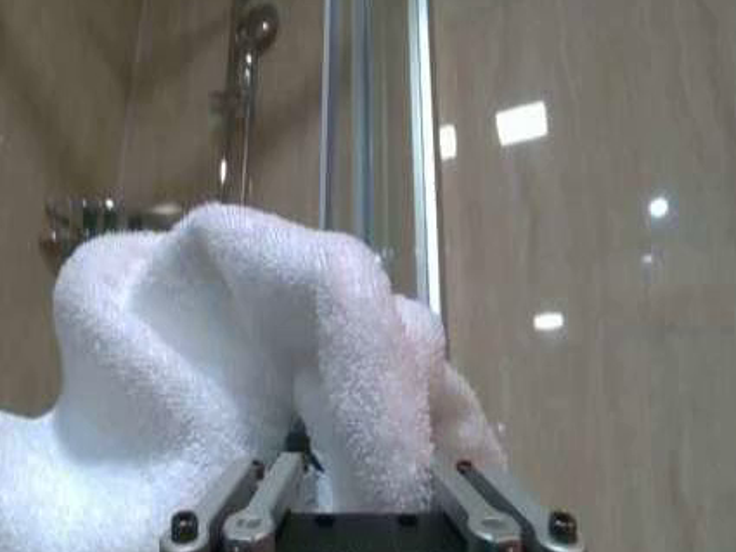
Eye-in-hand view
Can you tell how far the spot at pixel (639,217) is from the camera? 30.9 inches.
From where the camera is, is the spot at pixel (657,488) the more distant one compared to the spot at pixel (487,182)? Nope.
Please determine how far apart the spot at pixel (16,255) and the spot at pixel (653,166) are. 38.7 inches.
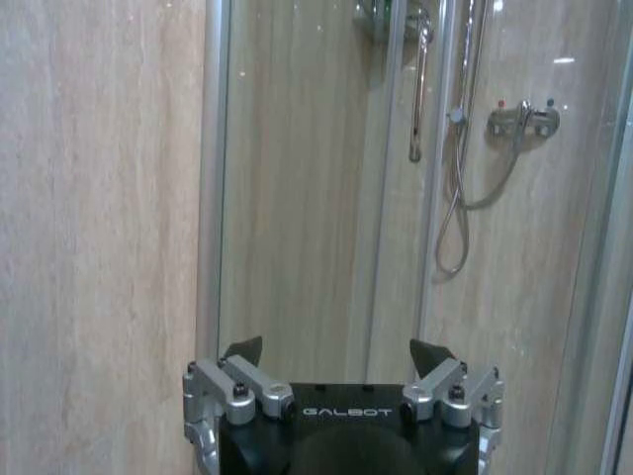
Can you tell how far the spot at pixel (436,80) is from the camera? 36.4 inches.
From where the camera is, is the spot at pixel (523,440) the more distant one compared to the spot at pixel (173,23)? Yep.
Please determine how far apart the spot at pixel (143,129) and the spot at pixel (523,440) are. 39.1 inches.
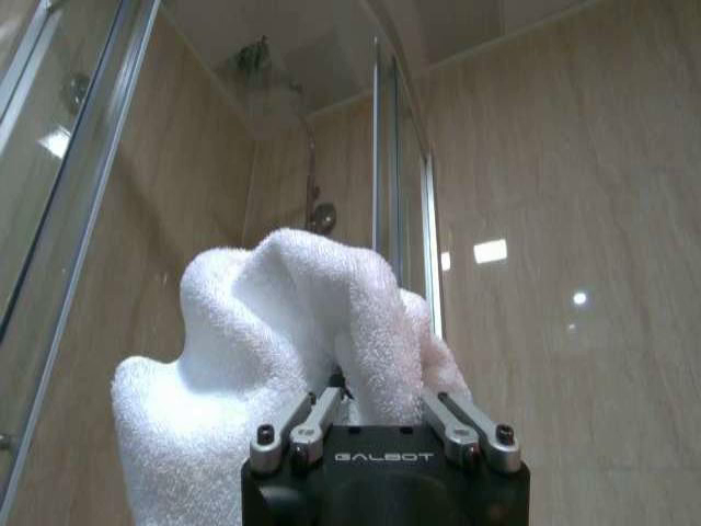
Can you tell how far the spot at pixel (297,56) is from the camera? 42.3 inches.
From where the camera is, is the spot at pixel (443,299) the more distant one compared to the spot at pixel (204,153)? Nope.
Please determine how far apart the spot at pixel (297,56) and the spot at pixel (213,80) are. 11.3 inches.
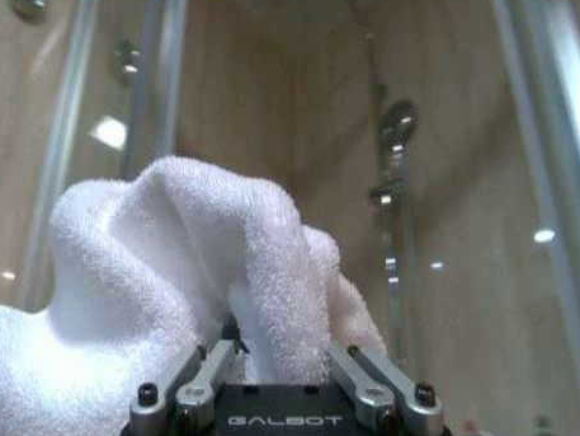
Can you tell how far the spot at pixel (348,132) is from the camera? 41.0 inches.
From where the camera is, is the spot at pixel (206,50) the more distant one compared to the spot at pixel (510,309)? Yep.
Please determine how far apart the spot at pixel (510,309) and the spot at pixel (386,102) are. 17.5 inches.
